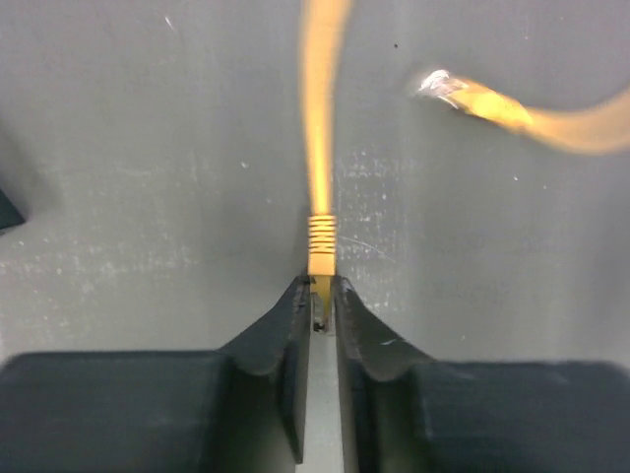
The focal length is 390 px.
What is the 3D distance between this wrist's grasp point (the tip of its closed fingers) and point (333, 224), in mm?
25

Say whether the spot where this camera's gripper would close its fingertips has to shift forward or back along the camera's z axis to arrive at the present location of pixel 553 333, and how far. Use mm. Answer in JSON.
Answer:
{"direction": "forward", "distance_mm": 27}

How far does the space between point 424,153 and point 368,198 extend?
0.029m

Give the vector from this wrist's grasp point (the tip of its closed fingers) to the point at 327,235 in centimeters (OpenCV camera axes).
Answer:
(0.2, -2.0, -0.8)

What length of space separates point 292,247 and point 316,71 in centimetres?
6.6

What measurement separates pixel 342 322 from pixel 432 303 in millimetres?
77

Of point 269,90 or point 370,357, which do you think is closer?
point 370,357

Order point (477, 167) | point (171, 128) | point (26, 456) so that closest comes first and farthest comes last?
point (26, 456), point (171, 128), point (477, 167)

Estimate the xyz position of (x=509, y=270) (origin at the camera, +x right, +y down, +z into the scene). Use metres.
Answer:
(0.082, 0.014, 0.166)

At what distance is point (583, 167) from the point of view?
16.4 cm

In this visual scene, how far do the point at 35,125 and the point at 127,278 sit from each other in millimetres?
59

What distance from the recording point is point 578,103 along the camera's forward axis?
0.520ft

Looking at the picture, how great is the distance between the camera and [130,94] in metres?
0.130

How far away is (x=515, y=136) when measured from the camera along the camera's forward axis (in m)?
0.156

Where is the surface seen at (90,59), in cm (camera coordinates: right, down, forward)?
(-7.7, -5.9, 12.7)

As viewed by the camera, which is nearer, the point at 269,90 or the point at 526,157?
the point at 269,90

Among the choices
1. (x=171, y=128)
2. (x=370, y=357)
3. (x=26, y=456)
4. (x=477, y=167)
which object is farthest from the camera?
(x=477, y=167)

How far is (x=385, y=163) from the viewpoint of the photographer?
0.149m

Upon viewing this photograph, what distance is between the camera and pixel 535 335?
6.86 inches

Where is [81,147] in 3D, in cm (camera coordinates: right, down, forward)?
(-8.2, -3.1, 13.1)

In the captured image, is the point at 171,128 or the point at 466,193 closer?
the point at 171,128

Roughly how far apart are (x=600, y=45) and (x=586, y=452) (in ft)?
0.605

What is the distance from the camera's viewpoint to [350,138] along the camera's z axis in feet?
0.476

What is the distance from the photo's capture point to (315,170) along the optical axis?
145mm

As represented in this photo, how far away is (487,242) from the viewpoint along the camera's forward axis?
6.38 inches

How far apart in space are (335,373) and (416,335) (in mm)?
38

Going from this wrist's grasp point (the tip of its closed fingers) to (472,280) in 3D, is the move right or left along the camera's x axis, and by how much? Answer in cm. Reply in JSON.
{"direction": "right", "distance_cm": 6.4}
